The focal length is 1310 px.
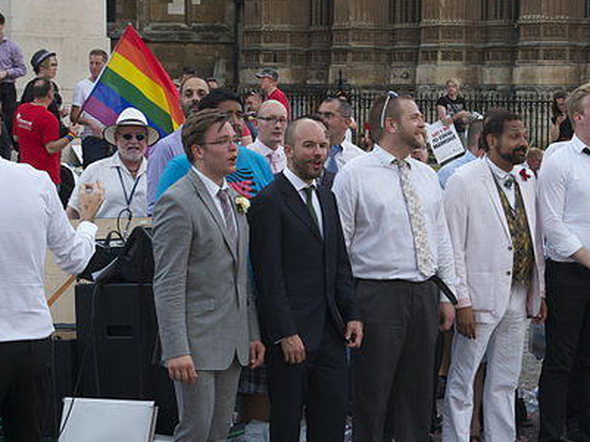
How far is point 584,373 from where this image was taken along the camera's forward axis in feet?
26.3

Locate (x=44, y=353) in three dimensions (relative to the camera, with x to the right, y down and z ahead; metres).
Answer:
(-1.07, 0.57, 5.64)

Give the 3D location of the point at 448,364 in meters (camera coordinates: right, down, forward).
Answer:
(1.11, 1.05, 9.47)

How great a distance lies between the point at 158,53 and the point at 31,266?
2999cm

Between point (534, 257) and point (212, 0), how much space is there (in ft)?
94.5

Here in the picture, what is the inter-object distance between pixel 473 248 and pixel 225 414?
6.63 feet

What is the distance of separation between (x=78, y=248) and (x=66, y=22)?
26.1 ft

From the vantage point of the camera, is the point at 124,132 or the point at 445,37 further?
the point at 445,37

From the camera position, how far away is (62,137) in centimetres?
1149

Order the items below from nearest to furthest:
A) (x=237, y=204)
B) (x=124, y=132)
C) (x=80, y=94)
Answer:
(x=237, y=204), (x=124, y=132), (x=80, y=94)

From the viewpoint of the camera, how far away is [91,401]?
254 inches

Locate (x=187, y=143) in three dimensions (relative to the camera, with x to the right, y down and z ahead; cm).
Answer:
(-53, -38, 647)

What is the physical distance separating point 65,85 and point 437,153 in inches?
154

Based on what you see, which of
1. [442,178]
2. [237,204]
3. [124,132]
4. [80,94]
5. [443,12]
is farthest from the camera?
[443,12]

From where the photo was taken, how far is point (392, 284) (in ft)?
23.8

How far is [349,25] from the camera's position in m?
31.9

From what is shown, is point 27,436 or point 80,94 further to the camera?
point 80,94

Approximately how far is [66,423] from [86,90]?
699 cm

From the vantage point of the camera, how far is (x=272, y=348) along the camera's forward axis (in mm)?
6797

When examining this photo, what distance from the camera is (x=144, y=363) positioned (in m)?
6.83

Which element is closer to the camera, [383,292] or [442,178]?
[383,292]

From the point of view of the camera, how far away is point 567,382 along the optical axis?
788 centimetres

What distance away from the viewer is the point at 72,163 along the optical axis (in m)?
14.7
